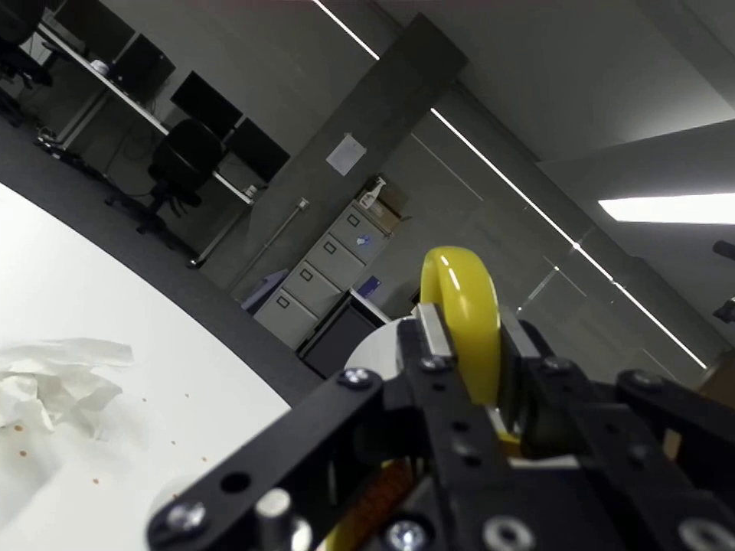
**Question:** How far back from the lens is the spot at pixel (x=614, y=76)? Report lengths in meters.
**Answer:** Its depth is about 3.290 meters.

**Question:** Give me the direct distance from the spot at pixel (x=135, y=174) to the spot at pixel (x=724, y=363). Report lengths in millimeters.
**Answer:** Best guess: 5849 millimeters.

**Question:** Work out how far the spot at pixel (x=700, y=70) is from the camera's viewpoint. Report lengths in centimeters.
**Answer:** I'd estimate 261.0 centimeters.

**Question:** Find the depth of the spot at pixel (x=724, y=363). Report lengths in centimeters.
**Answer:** Somewhere near 520.2 centimeters.

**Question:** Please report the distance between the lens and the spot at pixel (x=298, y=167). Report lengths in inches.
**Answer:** Depth: 175.3 inches.

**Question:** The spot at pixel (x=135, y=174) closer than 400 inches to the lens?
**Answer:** Yes

